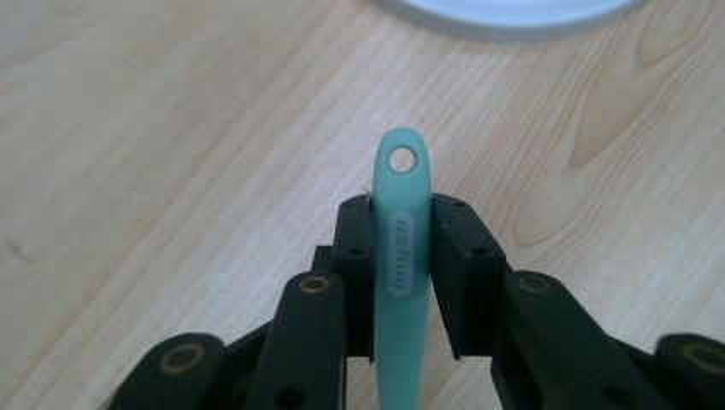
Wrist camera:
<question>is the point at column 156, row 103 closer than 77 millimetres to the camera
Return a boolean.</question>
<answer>false</answer>
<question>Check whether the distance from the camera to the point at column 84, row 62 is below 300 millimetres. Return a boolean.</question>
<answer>true</answer>
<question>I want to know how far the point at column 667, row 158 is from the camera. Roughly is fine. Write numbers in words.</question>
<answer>one hundred sixty-one millimetres</answer>
